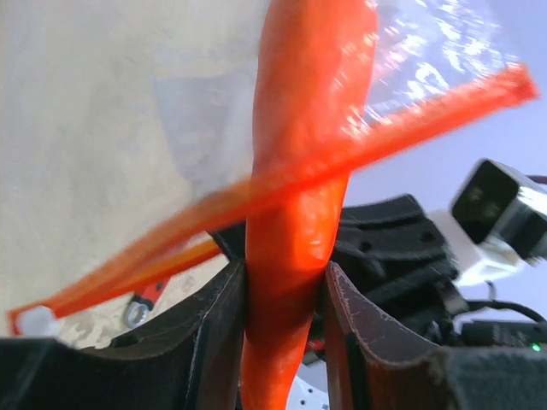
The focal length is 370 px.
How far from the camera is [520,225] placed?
18.3 cm

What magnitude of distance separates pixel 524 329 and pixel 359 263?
0.115 meters

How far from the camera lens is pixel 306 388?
0.474 metres

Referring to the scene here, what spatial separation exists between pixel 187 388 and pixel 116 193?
0.351m

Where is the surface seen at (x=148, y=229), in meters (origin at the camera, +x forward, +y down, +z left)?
(0.441, 0.028, 0.144)

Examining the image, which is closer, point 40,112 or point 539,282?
point 40,112

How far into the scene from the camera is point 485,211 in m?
0.195

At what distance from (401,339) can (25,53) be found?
33.0cm

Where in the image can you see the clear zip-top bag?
[193, 111]

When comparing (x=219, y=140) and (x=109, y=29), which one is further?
(x=219, y=140)

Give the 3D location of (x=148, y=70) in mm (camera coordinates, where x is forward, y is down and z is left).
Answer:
(402, -143, 132)

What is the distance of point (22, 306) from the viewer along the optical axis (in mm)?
315

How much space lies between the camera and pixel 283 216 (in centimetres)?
12.2

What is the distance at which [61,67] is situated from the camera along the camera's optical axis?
31.3cm

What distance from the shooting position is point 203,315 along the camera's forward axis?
0.089 metres

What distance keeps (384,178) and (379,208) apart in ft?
1.710

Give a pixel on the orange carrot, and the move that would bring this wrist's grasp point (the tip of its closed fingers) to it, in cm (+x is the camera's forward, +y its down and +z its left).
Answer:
(302, 150), offset (-3.3, -4.2, -0.4)

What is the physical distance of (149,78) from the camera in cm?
40.6

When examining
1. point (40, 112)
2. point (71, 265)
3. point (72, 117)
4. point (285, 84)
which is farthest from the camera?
point (71, 265)
